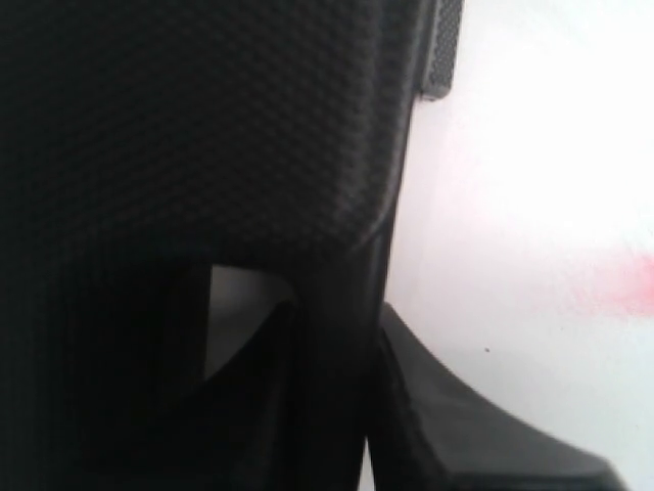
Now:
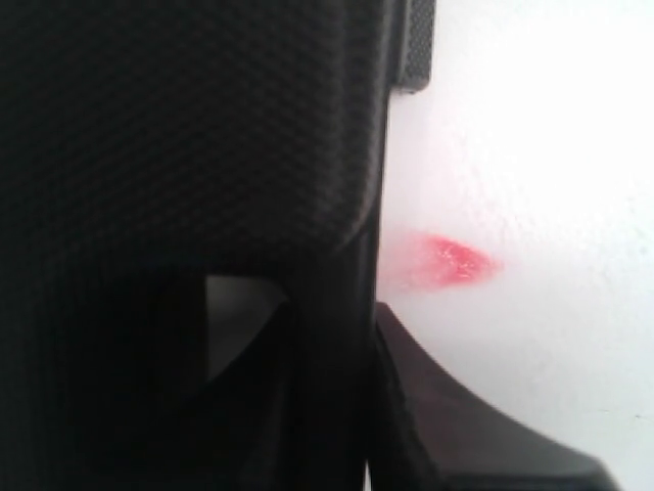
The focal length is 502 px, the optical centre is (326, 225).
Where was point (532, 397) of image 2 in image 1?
out of view
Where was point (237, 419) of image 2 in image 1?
on the gripper
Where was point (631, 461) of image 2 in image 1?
out of view
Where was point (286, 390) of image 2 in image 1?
on the gripper
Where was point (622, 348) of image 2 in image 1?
out of view
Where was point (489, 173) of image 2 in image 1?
out of view
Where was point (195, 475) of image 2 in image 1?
on the gripper
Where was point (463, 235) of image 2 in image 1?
out of view
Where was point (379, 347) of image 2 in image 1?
on the gripper
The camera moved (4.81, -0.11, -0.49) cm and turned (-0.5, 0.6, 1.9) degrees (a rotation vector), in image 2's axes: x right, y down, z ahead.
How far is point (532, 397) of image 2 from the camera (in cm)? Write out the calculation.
In image 1: out of view, so can't triangulate
Depth by eye ≈ 12.9 cm
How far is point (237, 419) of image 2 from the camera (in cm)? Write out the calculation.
In image 1: it moves with the camera, so can't triangulate
Depth by eye ≈ 6.7 cm
